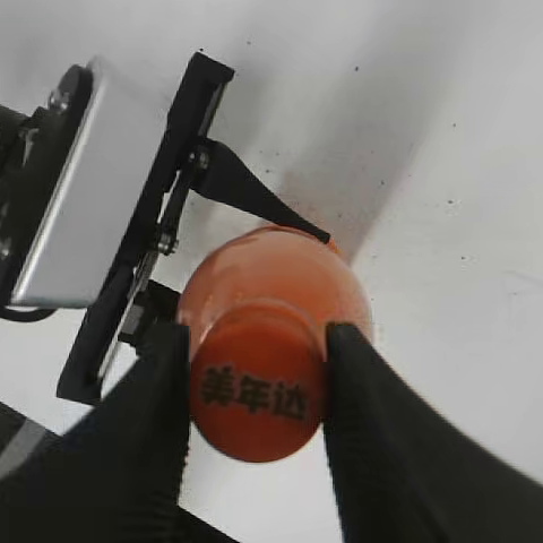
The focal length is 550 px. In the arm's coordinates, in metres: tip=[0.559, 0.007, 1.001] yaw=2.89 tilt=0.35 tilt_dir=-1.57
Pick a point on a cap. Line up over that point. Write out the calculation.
Cap: at (259, 391)
Where the gripper would land: (259, 367)
Error right in the picture ≈ 0.001 m
Error up in the picture ≈ -0.003 m
Picture right, in the arm's axes = (cos(yaw), sin(yaw)) = (cos(2.89), sin(2.89)) = (-0.969, 0.249)
Picture up, in the arm's axes = (-sin(yaw), cos(yaw)) = (-0.249, -0.969)
Move = error right × picture right + error up × picture up = 0.001 × (-0.969, 0.249) + (-0.003) × (-0.249, -0.969) = (0.000, 0.003) m
Goal = tip + move = (0.559, 0.007) + (0.000, 0.003) = (0.559, 0.010) m
Length of the move = √(0.000² + 0.003²) = 0.003 m
Already lined up (within 0.02 m)? 0.003 < 0.02, so yes
